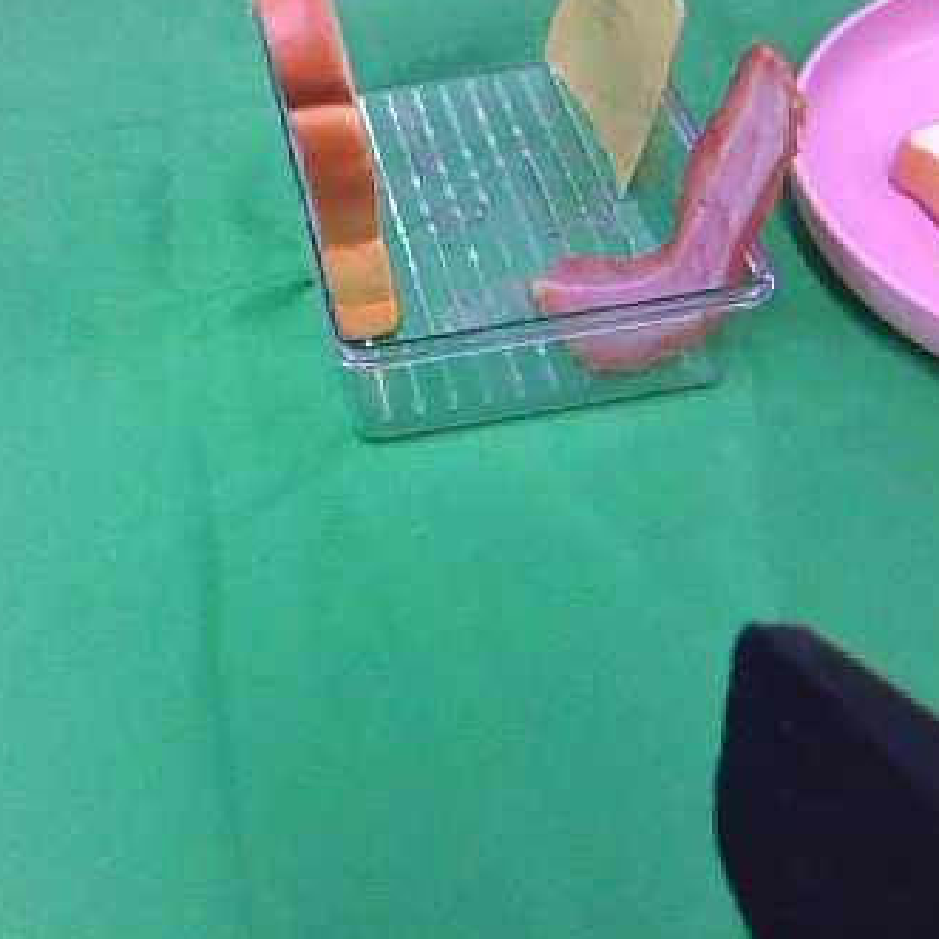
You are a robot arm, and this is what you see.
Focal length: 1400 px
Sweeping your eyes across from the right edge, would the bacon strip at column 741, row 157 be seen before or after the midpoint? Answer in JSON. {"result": "before"}
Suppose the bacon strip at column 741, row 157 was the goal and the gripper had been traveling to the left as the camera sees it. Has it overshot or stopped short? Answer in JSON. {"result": "overshot"}
